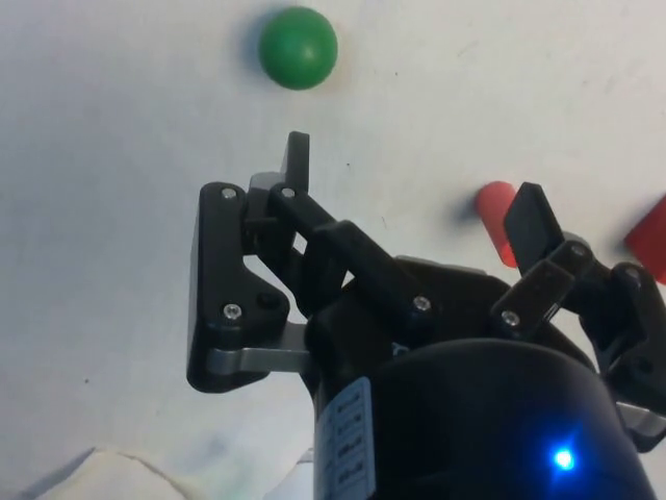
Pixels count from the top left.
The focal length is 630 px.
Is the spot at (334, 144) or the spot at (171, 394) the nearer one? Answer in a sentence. The spot at (334, 144) is closer to the camera.
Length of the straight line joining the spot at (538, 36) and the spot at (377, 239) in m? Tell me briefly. Best guess: 0.169m.
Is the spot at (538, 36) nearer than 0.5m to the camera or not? Yes
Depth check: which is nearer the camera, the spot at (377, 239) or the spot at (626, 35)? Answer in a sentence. The spot at (626, 35) is the nearer one.
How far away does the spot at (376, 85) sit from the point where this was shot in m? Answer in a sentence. It's 0.391m away.
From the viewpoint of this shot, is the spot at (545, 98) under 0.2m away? No
